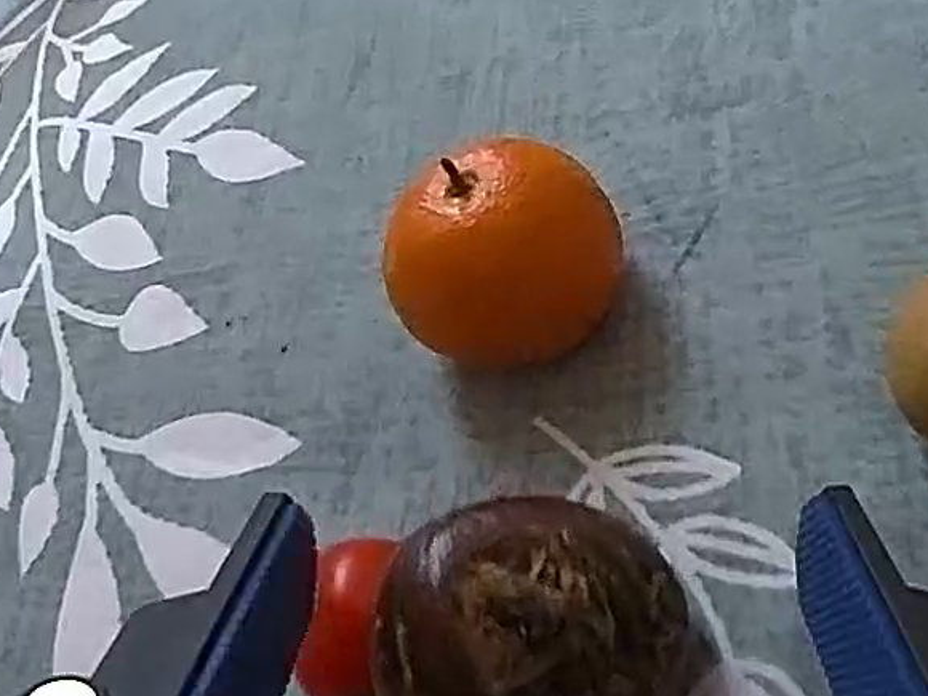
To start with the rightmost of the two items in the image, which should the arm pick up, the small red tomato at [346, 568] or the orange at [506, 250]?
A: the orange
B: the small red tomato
A: the orange
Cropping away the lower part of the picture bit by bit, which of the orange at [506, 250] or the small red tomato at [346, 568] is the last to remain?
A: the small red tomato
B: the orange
B: the orange
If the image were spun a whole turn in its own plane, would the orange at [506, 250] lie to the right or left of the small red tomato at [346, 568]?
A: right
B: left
A: right
